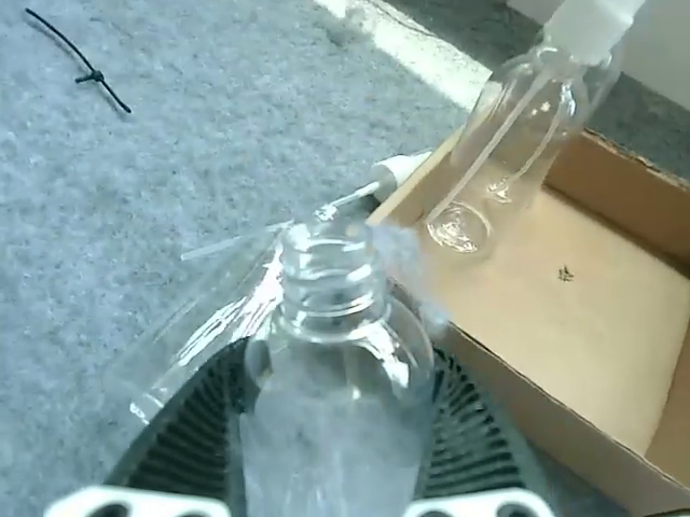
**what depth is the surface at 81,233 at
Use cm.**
The surface at 81,233 sits about 21.4 cm away.

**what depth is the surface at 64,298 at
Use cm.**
The surface at 64,298 sits about 19.5 cm away.

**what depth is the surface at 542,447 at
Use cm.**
The surface at 542,447 sits about 19.2 cm away.

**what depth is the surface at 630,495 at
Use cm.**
The surface at 630,495 sits about 17.6 cm away.

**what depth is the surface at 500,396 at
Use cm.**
The surface at 500,396 sits about 18.6 cm away.

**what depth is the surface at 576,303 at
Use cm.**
The surface at 576,303 sits about 24.1 cm away.

